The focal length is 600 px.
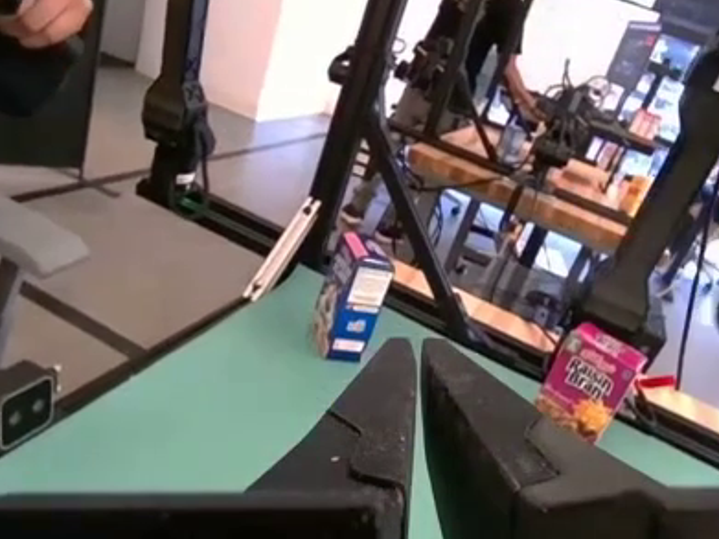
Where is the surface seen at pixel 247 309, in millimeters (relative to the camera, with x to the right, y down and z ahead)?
(-126, 45, 678)

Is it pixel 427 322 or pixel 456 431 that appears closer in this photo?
pixel 456 431

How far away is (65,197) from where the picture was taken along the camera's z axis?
2.713m

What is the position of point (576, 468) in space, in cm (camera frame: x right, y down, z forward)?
(2.2, 2.1, 6.1)

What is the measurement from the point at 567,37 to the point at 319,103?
84.36 inches

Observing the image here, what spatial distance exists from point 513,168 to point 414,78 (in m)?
0.516

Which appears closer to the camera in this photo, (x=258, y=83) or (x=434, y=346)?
(x=434, y=346)

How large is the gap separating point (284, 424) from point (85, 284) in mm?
1871

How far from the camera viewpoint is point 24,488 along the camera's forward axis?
0.393 metres

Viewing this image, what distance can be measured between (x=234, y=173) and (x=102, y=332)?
67.35 inches

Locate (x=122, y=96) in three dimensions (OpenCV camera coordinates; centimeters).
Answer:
(-164.4, -120.0, 416.7)

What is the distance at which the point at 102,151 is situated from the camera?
324.6cm

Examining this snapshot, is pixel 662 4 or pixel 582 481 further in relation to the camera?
pixel 662 4

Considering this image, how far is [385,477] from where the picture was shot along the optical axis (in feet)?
0.198

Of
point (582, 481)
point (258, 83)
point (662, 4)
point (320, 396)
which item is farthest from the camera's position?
point (258, 83)

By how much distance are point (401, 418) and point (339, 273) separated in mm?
562

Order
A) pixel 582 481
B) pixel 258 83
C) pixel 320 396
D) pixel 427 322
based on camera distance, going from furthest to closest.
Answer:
pixel 258 83
pixel 427 322
pixel 320 396
pixel 582 481

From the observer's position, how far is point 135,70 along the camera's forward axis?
446.7 centimetres

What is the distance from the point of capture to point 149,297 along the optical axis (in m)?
2.209

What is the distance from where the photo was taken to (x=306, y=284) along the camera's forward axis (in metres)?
0.778

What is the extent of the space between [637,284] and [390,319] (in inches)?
11.40

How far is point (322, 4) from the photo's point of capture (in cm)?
448.7

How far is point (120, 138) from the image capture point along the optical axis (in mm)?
3504
